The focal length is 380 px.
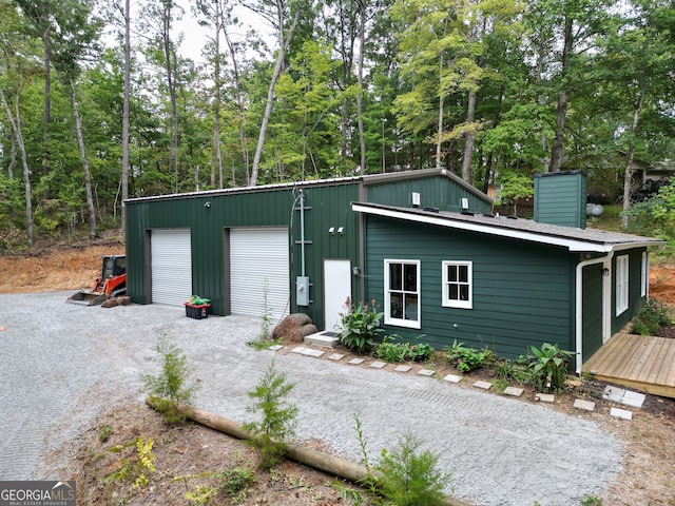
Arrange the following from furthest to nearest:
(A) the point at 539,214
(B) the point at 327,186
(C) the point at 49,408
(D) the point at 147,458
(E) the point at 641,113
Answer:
(E) the point at 641,113 → (A) the point at 539,214 → (B) the point at 327,186 → (C) the point at 49,408 → (D) the point at 147,458

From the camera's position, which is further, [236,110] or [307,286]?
[236,110]

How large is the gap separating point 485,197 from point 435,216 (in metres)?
8.93

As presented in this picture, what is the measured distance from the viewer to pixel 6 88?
2016 centimetres

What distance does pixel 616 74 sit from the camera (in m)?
15.7

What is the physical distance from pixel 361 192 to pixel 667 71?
16560 mm

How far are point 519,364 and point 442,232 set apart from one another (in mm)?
2560

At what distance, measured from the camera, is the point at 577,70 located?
1636 centimetres

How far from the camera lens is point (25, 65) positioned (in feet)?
66.2

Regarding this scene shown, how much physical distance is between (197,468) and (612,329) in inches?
330

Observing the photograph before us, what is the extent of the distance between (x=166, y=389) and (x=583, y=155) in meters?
24.7

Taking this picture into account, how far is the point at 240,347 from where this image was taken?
7.96 metres

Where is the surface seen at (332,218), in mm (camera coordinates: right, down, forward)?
(-108, -780, 8617)

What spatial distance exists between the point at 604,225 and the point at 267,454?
838 inches

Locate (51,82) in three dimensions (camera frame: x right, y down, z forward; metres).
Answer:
(-16.63, -9.89, 22.00)

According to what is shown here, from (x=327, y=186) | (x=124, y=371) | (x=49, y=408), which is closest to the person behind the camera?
(x=49, y=408)

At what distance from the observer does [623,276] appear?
29.2ft

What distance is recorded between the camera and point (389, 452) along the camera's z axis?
3.89m

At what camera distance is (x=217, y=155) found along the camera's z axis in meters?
24.4

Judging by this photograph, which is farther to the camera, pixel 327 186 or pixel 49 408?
pixel 327 186

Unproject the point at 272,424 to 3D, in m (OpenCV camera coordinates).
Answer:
(-0.64, 1.68, 3.71)

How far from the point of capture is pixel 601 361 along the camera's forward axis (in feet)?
21.0

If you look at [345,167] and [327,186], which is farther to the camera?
[345,167]
